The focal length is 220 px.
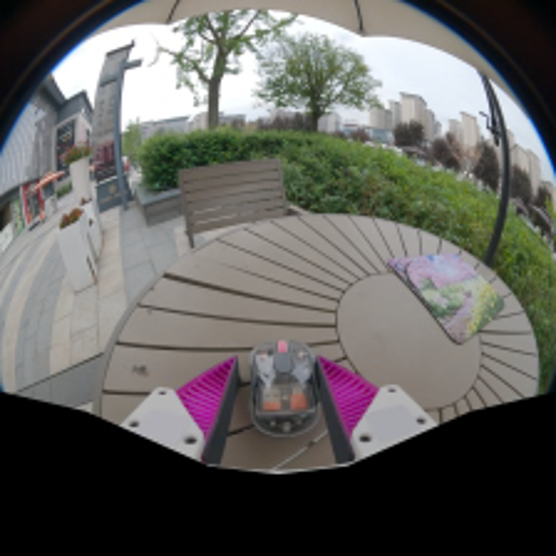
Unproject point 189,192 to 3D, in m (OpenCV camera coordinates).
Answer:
(-0.386, -0.371, 0.843)

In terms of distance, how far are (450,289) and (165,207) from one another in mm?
3198

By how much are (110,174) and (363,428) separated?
18.215 feet

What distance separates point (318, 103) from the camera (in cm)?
449.9

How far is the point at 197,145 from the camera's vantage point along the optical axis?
2.66 metres

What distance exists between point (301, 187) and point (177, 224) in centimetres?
166.2

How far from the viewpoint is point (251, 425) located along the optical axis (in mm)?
158

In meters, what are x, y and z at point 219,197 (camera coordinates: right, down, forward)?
(-0.262, -0.357, 0.901)

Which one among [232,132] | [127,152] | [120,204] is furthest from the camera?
[120,204]

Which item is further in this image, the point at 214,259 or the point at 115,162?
the point at 115,162

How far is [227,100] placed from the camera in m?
3.81

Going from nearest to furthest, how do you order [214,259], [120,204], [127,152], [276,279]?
[276,279] < [214,259] < [127,152] < [120,204]

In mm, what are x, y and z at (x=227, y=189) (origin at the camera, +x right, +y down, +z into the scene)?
(-231, -394, 908)

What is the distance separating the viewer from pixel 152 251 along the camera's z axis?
2.05 meters

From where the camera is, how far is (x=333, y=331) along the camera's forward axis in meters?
0.25

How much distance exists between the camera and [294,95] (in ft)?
14.22

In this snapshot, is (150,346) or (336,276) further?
(336,276)

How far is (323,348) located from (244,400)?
4.09 inches

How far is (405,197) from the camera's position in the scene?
1.61 metres

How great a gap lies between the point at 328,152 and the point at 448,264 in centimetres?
282.8

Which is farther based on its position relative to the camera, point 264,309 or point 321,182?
point 321,182

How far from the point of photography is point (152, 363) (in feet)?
0.66

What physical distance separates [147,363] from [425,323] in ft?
1.19
